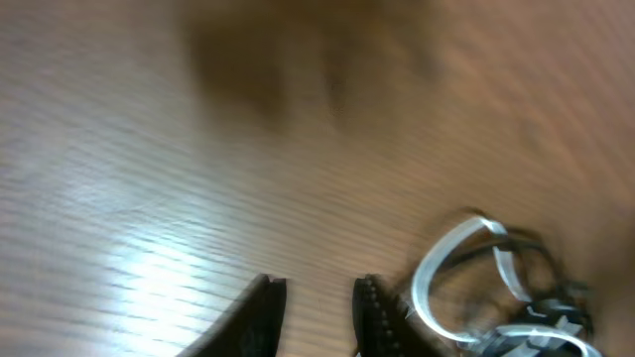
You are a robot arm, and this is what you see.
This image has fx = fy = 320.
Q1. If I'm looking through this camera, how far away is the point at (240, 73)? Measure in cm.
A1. ~12.9 cm

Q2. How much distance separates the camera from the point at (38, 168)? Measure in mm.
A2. ~117 mm

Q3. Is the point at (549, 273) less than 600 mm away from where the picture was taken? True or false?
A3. True

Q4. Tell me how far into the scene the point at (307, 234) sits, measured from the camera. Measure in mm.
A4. ~165 mm

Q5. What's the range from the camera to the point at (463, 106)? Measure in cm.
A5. ~16.9 cm

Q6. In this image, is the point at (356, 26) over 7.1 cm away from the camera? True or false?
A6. True

